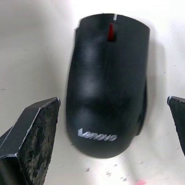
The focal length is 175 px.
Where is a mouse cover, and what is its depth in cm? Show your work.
Position in the image: (107, 82)
Endpoints: (102, 158), (111, 13)
Span in the image = sqrt((111 - 102)**2 + (158 - 13)**2) = 145 px
Actual span ~ 10.7 cm
Distance = focal length * actual span / span in the image = 175 * 10.7 / 145 = 12.9 cm
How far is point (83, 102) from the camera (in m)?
0.12
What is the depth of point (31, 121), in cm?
6.5
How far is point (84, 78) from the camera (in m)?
0.12
